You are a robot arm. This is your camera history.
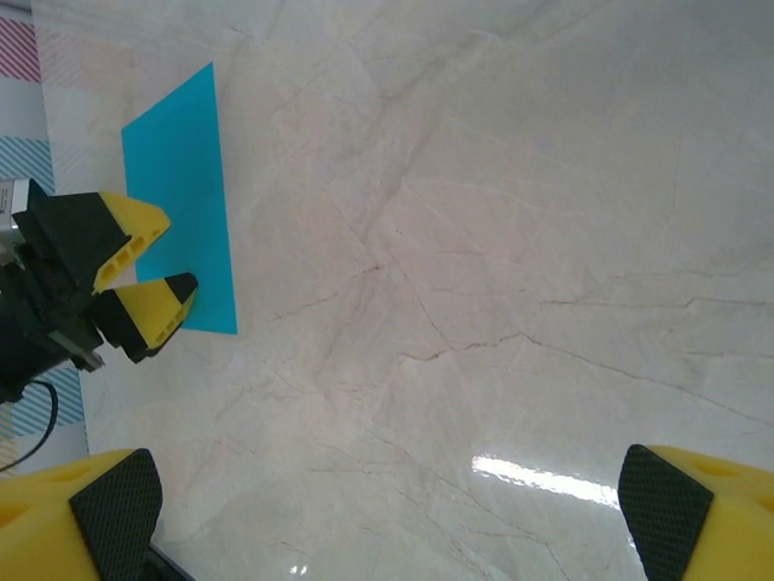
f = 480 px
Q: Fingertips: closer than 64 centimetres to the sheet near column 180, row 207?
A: Yes
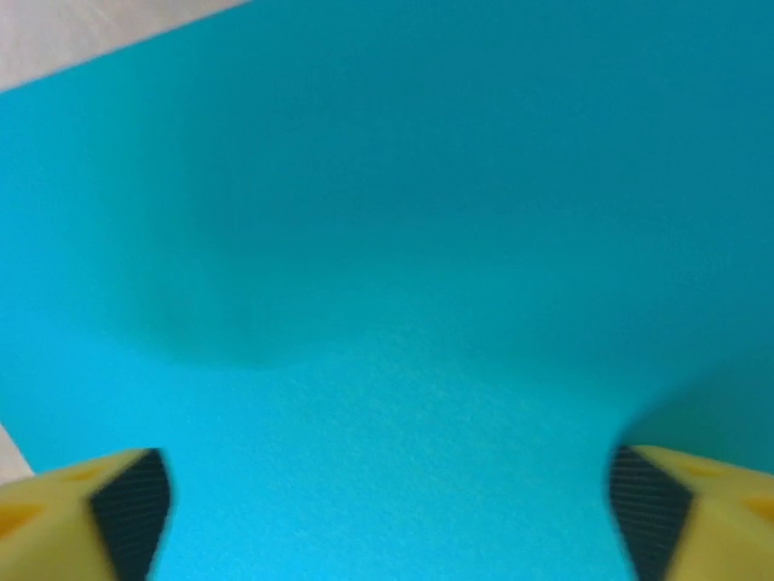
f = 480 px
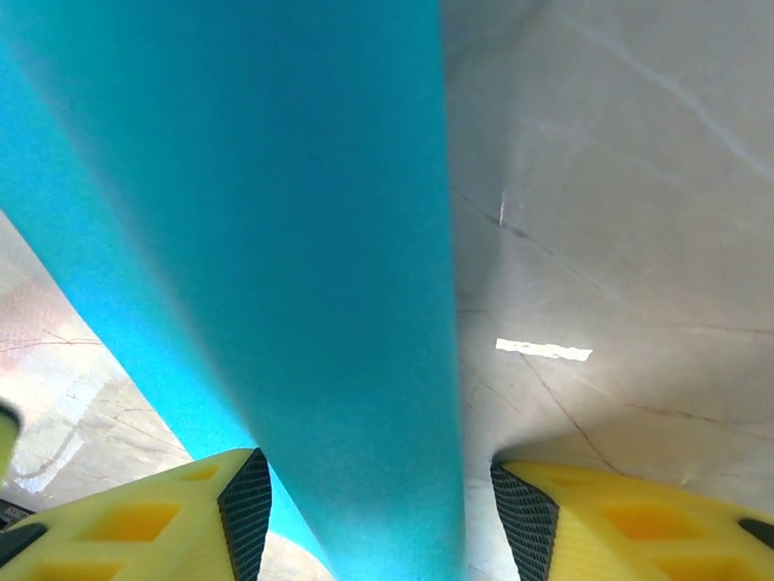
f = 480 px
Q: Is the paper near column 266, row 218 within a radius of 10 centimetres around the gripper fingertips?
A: Yes
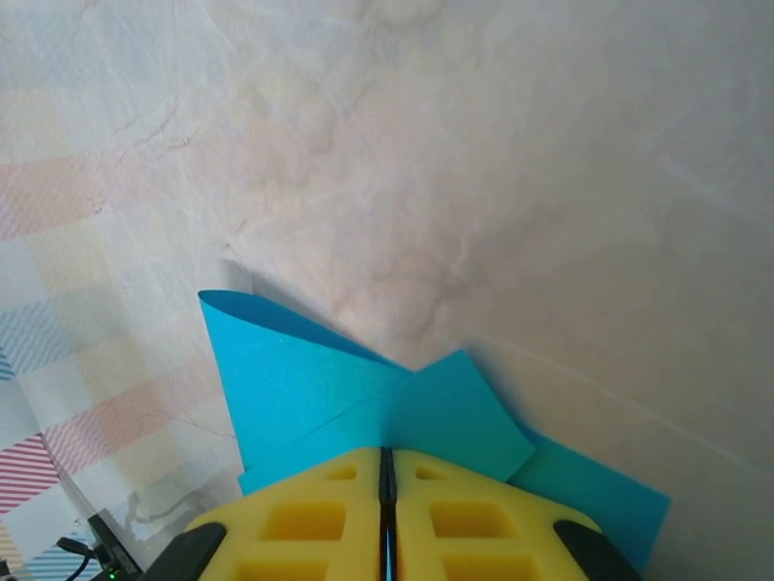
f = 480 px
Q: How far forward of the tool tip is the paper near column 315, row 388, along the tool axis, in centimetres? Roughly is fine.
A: Approximately 1 centimetre
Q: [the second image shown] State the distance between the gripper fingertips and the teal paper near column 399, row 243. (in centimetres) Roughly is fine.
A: Approximately 4 centimetres
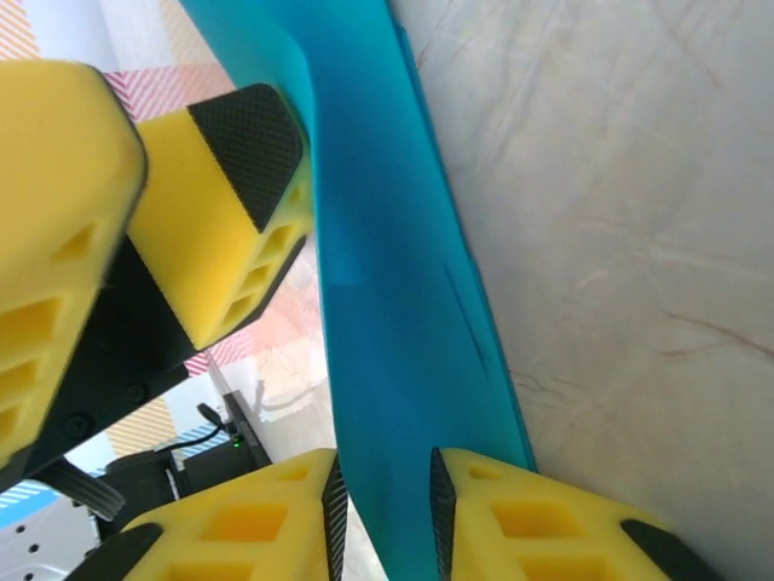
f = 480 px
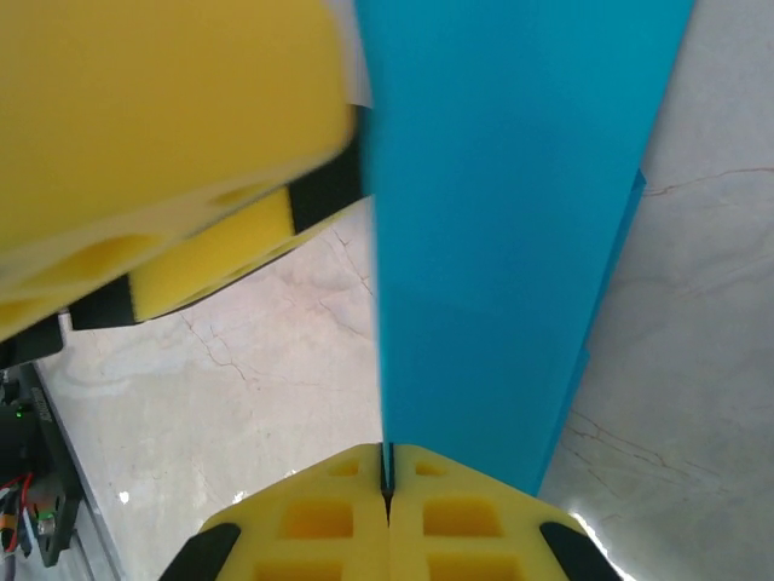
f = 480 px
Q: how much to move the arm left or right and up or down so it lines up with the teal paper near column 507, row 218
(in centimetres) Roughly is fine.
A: Right: 3 centimetres; up: 4 centimetres
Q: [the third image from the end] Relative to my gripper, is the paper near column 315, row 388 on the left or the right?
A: Left
